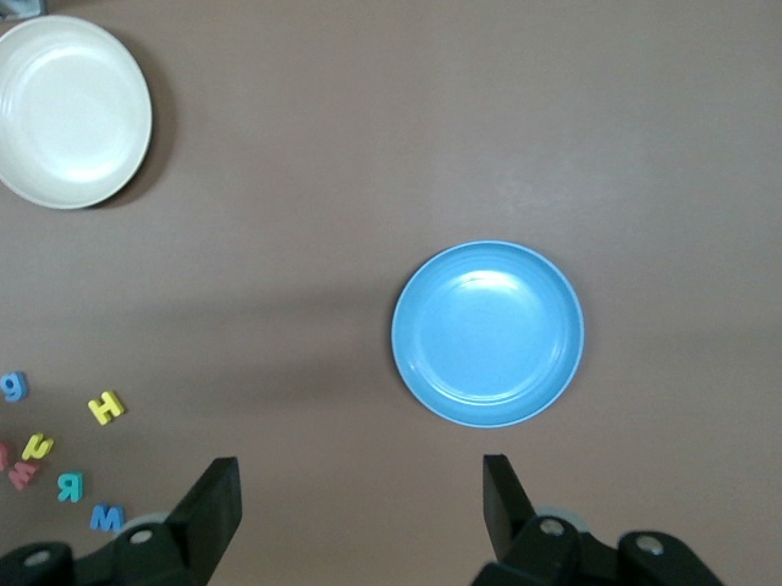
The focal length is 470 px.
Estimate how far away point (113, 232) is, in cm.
53.5
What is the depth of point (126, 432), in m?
0.558
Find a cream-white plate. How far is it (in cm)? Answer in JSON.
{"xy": [75, 92], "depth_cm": 51.8}
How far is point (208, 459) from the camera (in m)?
0.554
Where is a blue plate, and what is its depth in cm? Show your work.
Location: (486, 330)
Endpoints: (392, 333), (583, 333)
Size in the image = 583 - 392 = 191 px
Physical size ≈ 19.7 cm
Depth = focal length × physical size / size in the image = 470 × 19.7 / 191 = 48.5 cm
